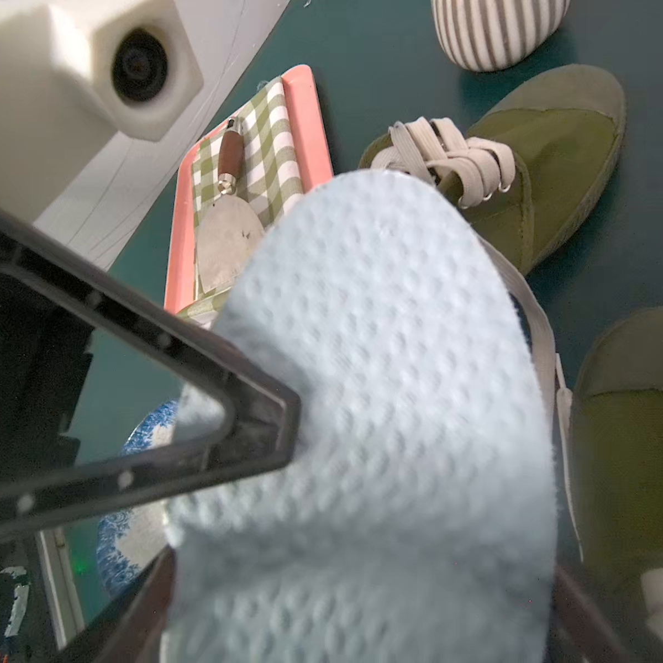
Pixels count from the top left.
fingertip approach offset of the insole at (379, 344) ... 0.2 in
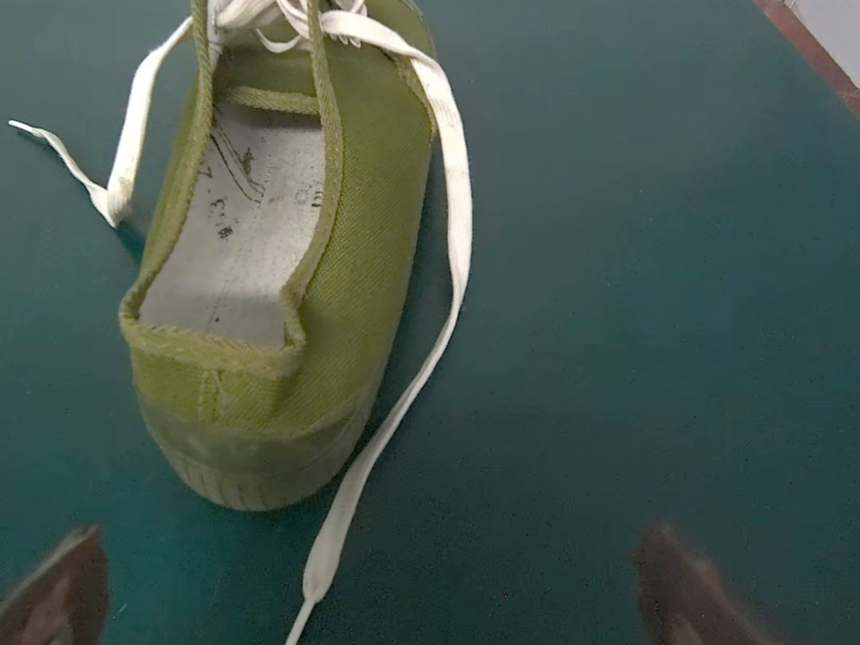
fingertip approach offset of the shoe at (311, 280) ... 2.9 in
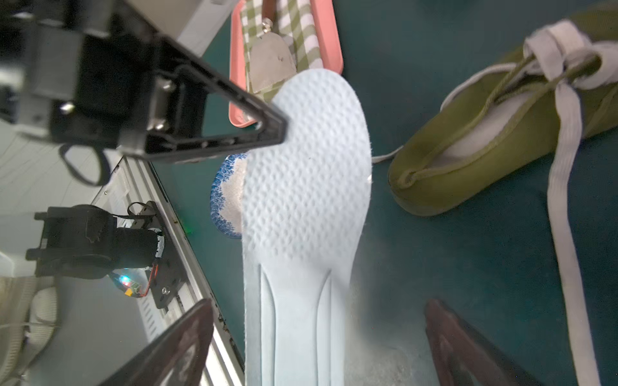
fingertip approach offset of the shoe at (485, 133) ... 5.0 in
